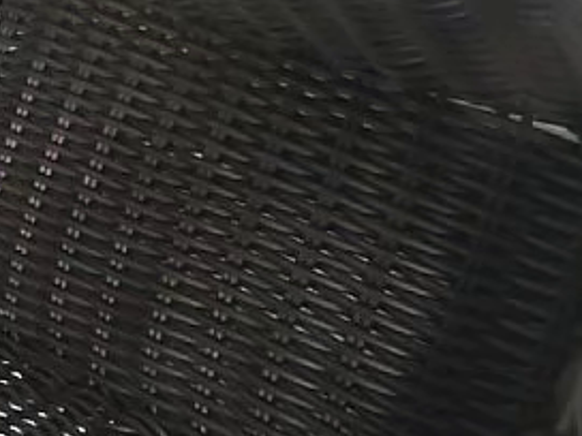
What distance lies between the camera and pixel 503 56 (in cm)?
25.9

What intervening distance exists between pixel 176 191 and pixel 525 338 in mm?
118

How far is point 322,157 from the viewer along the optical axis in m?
0.33

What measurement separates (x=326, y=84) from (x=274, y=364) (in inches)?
3.38

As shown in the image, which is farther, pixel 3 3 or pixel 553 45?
pixel 3 3

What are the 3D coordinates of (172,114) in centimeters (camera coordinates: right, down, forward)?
(-3.9, -3.4, 35.6)

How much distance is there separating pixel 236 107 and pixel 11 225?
9.2cm

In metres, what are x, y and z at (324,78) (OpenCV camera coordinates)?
(0.010, -0.042, 0.335)

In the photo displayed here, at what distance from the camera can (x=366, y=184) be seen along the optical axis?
32.5cm

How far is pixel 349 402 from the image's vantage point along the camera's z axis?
0.32 meters

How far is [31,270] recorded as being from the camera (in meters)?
0.37

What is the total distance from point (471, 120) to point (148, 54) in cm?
11.2

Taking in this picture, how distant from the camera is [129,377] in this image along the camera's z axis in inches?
13.59

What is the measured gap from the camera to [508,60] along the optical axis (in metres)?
0.26

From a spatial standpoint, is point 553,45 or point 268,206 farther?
point 268,206

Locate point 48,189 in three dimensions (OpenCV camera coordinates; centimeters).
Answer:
(-8.3, -1.0, 37.0)

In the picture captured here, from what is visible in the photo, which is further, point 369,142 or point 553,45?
point 369,142

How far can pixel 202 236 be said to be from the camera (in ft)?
1.13

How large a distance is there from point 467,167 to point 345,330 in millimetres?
57

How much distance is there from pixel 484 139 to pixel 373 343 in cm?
6.5

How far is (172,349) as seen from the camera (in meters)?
0.34
